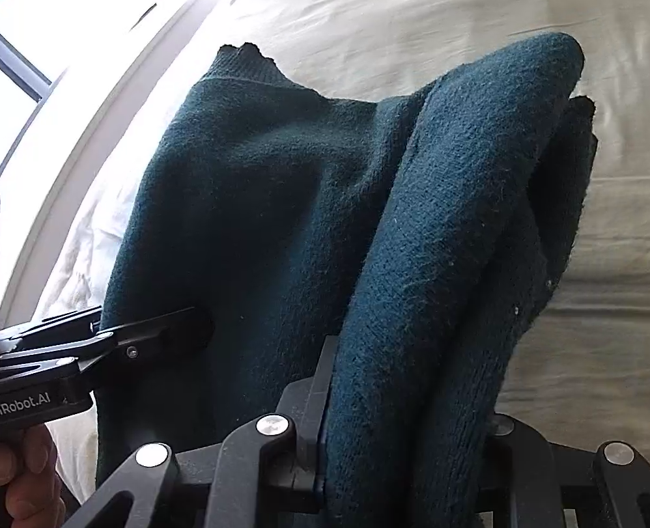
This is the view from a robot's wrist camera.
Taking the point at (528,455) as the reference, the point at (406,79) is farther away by 11 inches.
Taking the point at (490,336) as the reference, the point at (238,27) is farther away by 22 inches.
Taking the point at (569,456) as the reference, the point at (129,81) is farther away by 49 inches.
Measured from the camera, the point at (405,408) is 3 inches away.
